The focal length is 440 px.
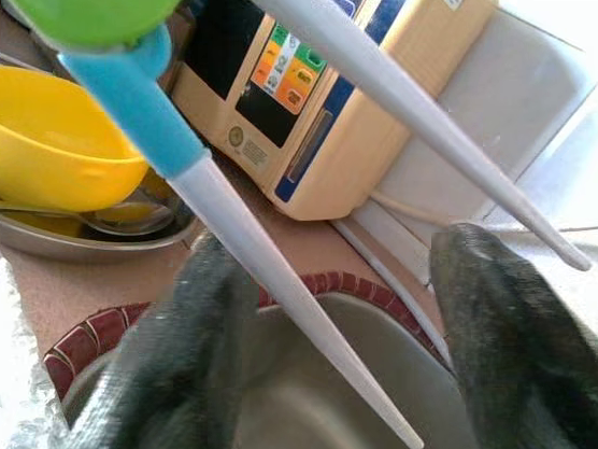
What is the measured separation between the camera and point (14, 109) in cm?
26.7

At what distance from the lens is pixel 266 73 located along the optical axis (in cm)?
39.2

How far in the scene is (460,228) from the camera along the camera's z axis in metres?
0.094

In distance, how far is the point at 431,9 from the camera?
0.321 meters

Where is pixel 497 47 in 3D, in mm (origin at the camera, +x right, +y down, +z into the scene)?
(204, -182, 436)

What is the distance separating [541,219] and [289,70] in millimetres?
311

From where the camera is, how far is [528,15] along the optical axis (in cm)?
41.9

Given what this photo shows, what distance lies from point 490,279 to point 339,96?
299 millimetres

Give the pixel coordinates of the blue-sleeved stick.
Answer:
[285,286]

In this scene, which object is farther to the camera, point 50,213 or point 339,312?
point 339,312

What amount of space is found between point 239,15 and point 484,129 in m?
0.272

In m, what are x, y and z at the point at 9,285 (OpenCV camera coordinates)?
(-0.103, 0.022, 0.154)

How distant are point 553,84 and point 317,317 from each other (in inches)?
16.67

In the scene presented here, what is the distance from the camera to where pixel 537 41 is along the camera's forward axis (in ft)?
1.362

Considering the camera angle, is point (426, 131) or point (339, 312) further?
point (339, 312)

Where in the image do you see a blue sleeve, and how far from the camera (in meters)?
(129, 86), 0.056 meters

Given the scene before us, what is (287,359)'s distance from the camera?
1.329ft

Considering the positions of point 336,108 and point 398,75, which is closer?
point 398,75

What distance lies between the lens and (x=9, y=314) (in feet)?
0.478
